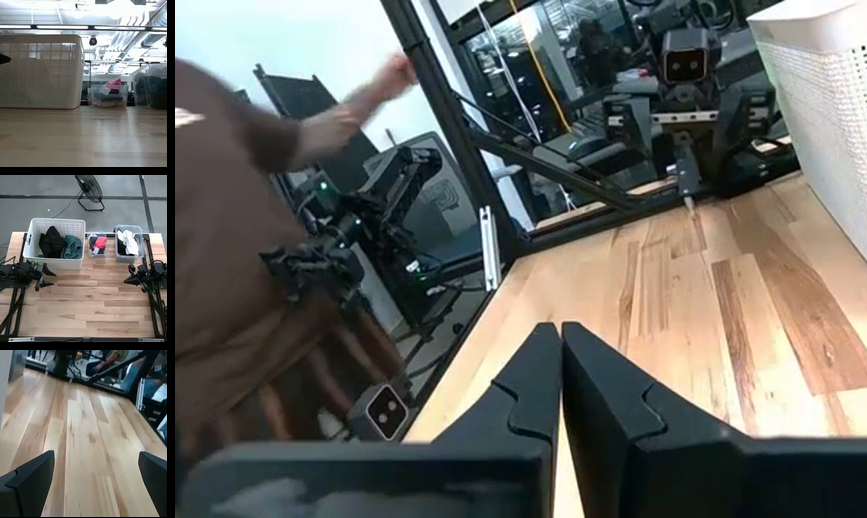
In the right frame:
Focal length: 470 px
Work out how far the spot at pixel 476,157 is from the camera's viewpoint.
76.0 centimeters, roughly.
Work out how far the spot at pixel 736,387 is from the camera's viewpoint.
33.3 centimeters, roughly.
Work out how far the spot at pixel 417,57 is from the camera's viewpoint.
70.0 centimeters, roughly.
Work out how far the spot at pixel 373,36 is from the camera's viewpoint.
297.2 centimeters, roughly.
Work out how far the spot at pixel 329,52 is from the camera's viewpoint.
290.4 centimeters, roughly.
